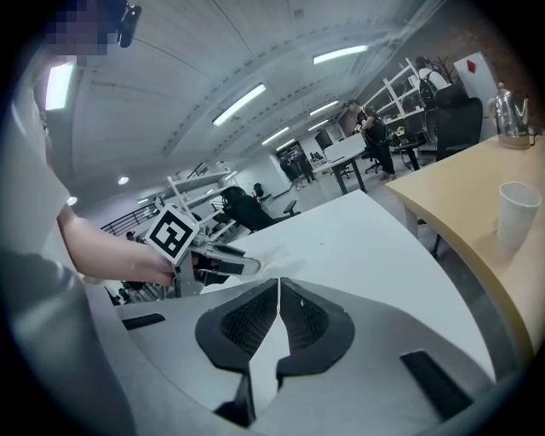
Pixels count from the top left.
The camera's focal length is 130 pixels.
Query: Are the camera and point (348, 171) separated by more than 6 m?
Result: no
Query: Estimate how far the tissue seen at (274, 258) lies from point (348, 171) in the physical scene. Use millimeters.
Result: 4133 mm
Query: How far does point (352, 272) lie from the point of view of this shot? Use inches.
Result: 7.5 in
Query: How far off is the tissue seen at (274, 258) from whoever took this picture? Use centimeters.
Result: 36.5 cm
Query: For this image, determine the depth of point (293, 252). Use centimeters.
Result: 34.4 cm
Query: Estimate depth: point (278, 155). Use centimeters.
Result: 512.3 cm
